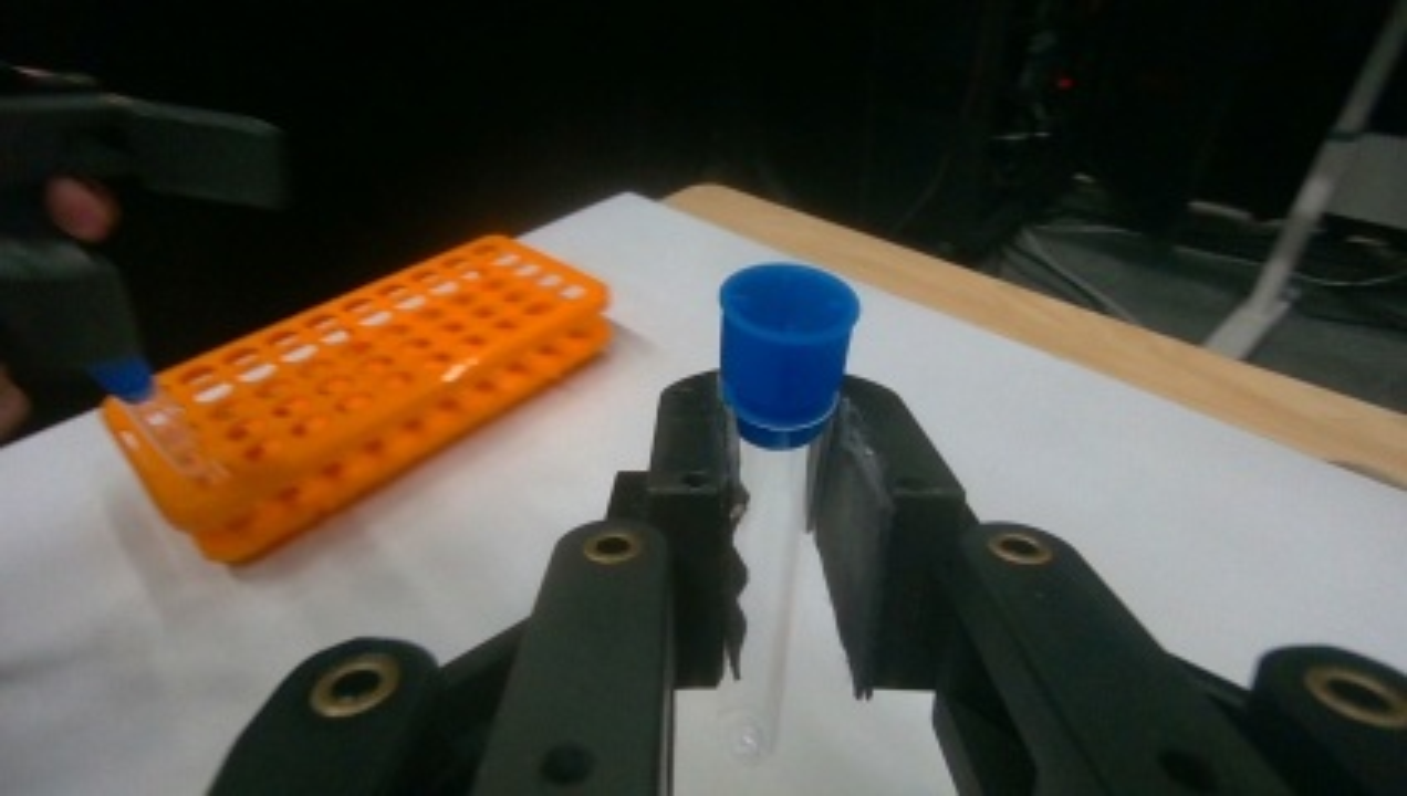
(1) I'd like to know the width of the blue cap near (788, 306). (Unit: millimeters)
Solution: 12
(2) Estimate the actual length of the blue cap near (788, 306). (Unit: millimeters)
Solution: 19
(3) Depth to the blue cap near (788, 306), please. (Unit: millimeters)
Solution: 73
